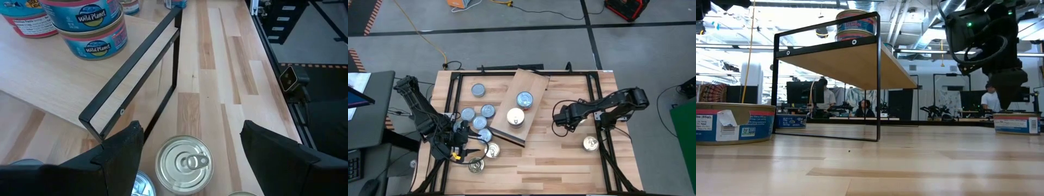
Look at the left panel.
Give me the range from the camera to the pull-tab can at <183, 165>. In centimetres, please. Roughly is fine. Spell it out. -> twenty-six centimetres
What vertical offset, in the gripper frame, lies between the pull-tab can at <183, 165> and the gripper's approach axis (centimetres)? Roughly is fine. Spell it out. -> down by twelve centimetres
